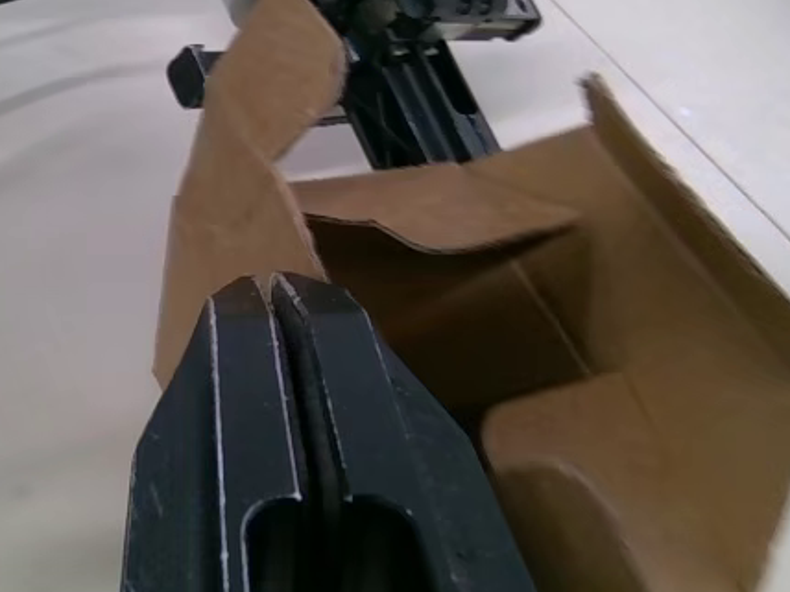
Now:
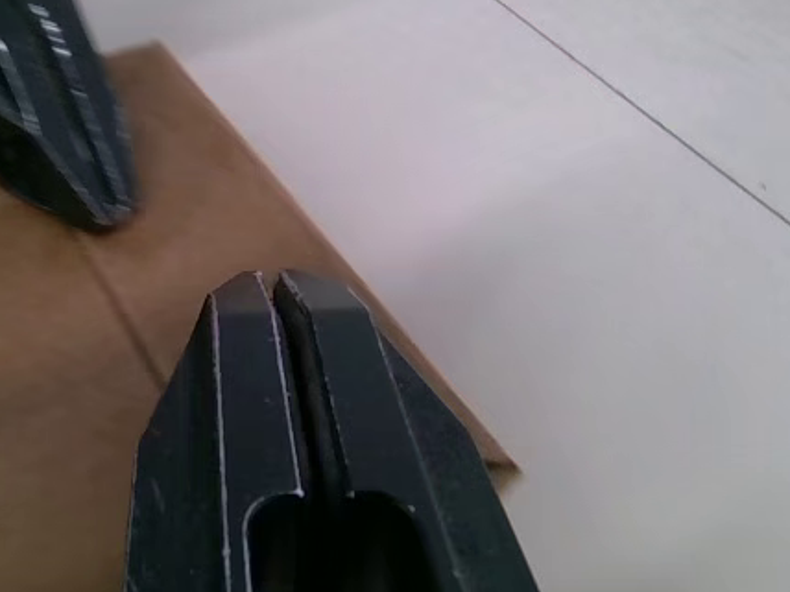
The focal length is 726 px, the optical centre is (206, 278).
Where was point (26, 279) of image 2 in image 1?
hidden
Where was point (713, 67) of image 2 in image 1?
out of view
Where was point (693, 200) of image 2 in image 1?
out of view
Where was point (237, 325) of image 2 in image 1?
on the gripper
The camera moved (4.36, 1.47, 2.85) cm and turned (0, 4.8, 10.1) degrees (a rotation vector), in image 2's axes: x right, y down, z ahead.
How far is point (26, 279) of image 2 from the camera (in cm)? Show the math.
Same point in image 1: hidden, so can't triangulate
Estimated depth ~ 11.0 cm
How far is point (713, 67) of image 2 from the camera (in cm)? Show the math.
Same point in image 1: out of view, so can't triangulate
Estimated depth ~ 24.4 cm
